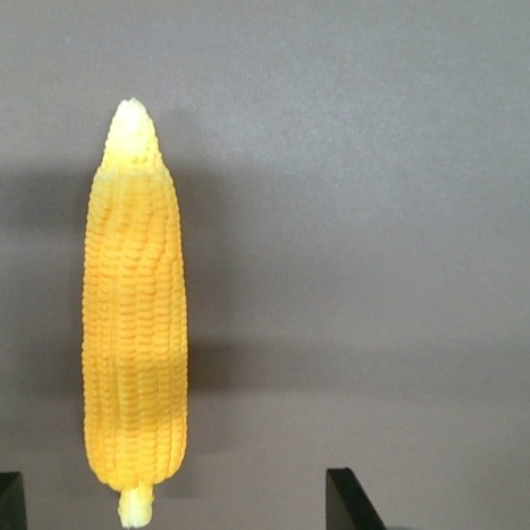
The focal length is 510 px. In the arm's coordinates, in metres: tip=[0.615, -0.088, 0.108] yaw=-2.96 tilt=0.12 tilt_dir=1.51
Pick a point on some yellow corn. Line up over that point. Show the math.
Yellow corn: at (135, 329)
Going straight down, the gripper lands at: (191, 368)
Error right in the picture ≈ -0.023 m
Error up in the picture ≈ 0.028 m
Picture right, in the arm's axes = (cos(yaw), sin(yaw)) = (cos(-2.96), sin(-2.96)) = (-0.984, -0.181)
Picture up, in the arm's axes = (-sin(yaw), cos(yaw)) = (0.181, -0.984)
Move = error right × picture right + error up × picture up = -0.023 × (-0.984, -0.181) + 0.028 × (0.181, -0.984) = (0.028, -0.023) m
Goal = tip + move = (0.615, -0.088) + (0.028, -0.023) = (0.643, -0.111) m
Distance to move = √(0.028² + (-0.023)²) = 0.036 m
Already lined up (within 0.02 m)? 0.036 ≥ 0.02, so no
